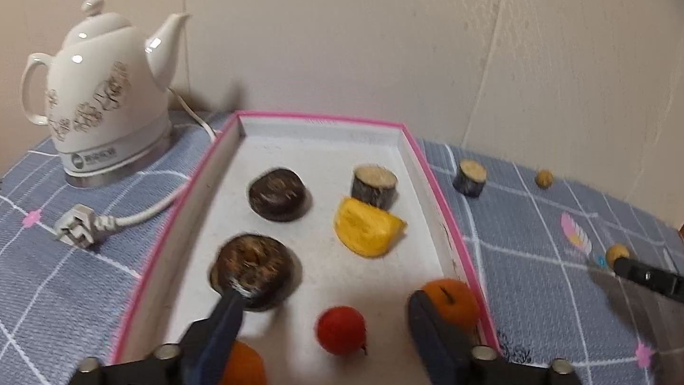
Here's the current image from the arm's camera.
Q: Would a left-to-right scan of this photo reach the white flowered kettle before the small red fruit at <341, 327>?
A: Yes.
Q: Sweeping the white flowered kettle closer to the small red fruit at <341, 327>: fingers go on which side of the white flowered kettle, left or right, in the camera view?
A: Left.
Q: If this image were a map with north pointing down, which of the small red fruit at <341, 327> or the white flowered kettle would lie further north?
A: The small red fruit.
